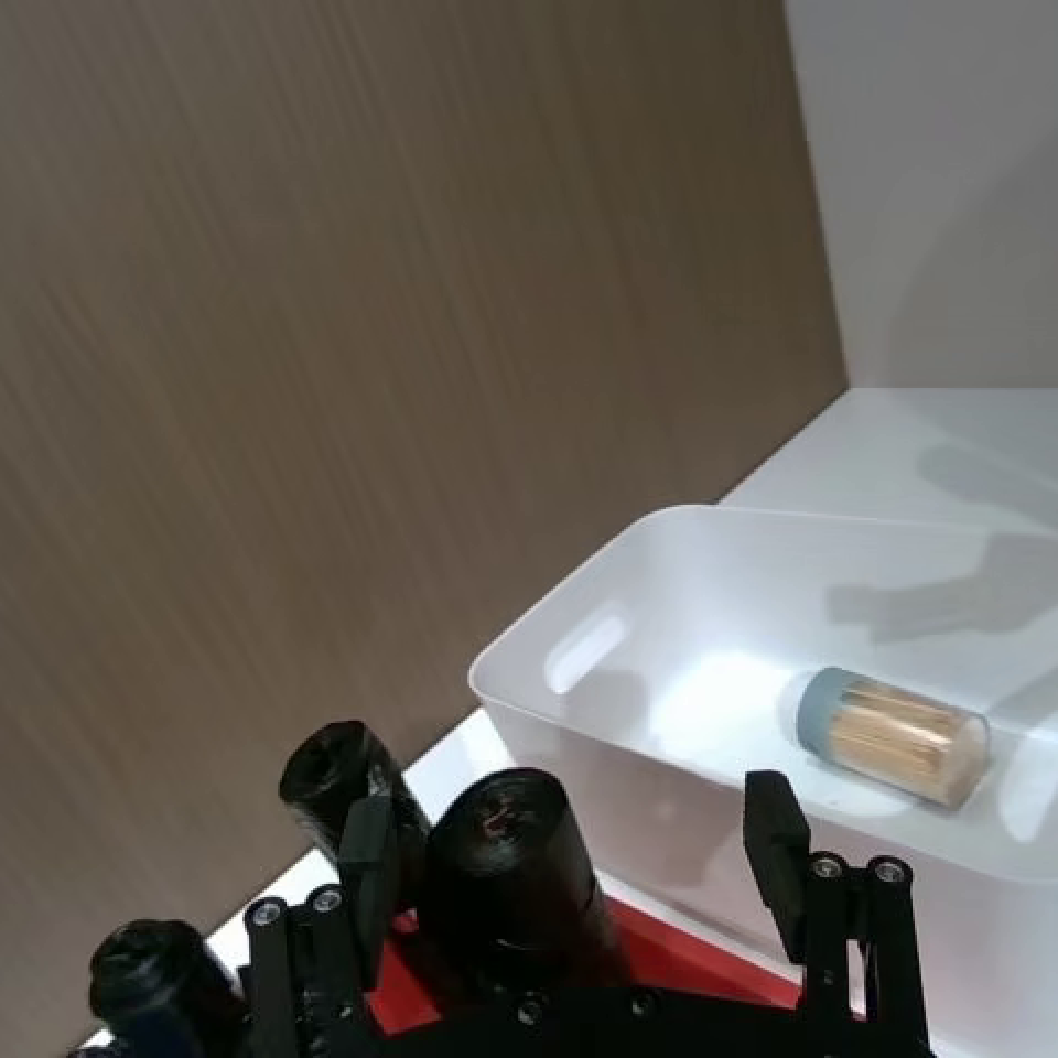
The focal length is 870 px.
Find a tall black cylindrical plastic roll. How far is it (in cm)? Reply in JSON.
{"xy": [512, 898], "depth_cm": 27.0}
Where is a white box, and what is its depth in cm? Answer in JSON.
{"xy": [640, 684], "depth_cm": 54.4}
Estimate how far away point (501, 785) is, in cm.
29.4
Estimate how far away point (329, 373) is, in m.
0.525
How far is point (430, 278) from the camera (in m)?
0.563
